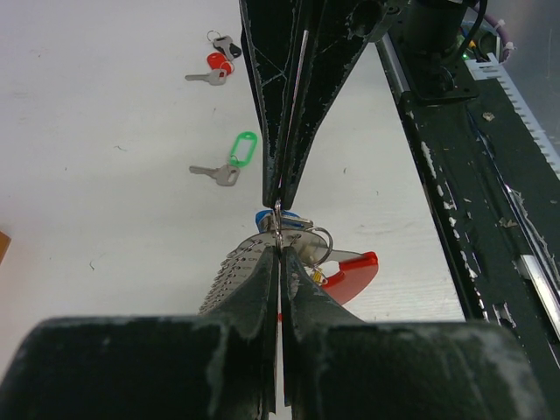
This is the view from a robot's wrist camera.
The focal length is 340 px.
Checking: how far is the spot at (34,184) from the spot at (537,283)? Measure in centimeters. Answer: 47.2 centimeters
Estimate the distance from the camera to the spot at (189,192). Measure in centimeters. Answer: 33.2 centimeters
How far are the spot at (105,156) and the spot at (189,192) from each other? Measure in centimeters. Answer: 11.0 centimeters
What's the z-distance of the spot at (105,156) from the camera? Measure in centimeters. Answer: 36.1 centimeters
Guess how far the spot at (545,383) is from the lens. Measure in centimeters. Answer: 23.2 centimeters
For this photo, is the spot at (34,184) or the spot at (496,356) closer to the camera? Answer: The spot at (496,356)
